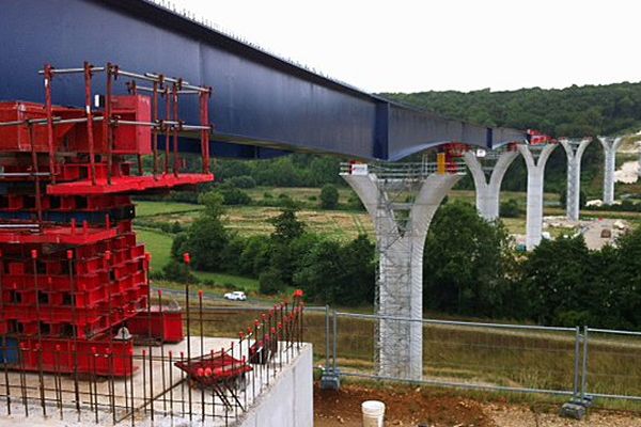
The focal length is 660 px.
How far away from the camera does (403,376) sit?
2475 cm

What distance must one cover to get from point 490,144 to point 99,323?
42.5 meters

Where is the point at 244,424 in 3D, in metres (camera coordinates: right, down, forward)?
(-0.77, 2.13, 6.68)

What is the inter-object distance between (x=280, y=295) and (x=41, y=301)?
39658mm

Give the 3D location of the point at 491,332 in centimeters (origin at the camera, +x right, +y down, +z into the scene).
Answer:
(900, 625, 3478)

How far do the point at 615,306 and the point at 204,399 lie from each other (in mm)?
38521

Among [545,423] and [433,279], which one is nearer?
[545,423]

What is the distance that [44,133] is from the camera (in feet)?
23.4

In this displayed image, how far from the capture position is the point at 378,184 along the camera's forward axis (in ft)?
89.6

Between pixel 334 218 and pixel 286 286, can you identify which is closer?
pixel 286 286

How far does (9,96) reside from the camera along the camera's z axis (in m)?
7.34

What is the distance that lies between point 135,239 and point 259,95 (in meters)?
6.18

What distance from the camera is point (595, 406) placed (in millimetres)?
11703

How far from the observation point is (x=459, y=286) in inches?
1802

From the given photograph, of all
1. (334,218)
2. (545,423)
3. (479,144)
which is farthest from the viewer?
(334,218)

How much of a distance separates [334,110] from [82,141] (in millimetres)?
12119

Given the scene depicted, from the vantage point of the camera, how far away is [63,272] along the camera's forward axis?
7.54 m

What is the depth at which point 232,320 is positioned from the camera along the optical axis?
29359 millimetres

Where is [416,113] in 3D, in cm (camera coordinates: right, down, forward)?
(381, -398, 2638)

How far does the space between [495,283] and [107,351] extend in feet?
128

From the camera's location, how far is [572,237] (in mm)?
46094

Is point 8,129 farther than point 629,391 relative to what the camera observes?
No

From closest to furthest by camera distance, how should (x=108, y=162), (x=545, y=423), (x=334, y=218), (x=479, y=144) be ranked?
(x=108, y=162) → (x=545, y=423) → (x=479, y=144) → (x=334, y=218)
